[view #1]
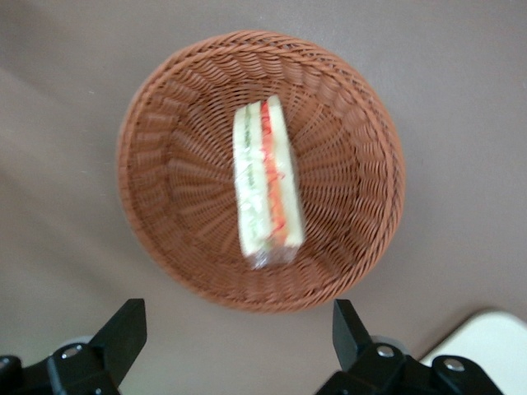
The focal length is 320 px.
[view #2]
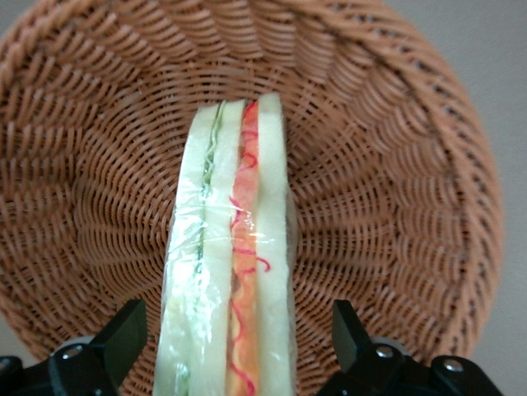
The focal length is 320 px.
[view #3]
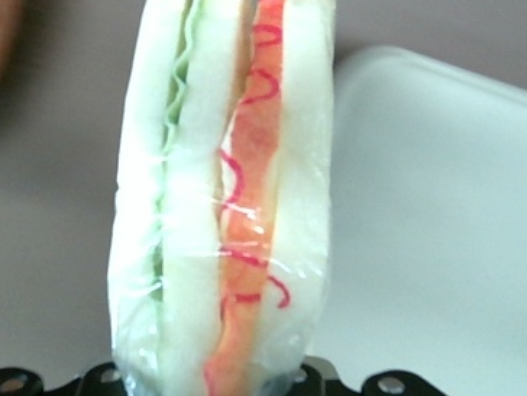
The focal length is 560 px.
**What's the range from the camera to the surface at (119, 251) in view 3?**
I'd say 11.2 centimeters.

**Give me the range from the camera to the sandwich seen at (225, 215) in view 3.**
Maybe 10.8 centimeters.

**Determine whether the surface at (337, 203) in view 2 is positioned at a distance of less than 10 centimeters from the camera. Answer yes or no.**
No

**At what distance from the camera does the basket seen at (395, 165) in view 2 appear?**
That's 17.8 centimeters.

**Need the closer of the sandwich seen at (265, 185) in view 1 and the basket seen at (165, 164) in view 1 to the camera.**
The sandwich.

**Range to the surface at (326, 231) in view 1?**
Looks like 37.2 centimeters.

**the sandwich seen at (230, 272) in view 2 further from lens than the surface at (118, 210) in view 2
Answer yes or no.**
No

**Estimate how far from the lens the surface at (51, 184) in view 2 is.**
About 20.8 centimeters from the camera.

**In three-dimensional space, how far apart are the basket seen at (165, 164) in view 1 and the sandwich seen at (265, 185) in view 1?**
It comes to 15.3 centimeters.

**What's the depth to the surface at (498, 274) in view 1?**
Its depth is about 37.4 centimeters.

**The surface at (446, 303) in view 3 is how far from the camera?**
Roughly 35.1 centimeters from the viewpoint.

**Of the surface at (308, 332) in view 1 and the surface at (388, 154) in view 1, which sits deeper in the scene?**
The surface at (308, 332) in view 1, it's more distant.

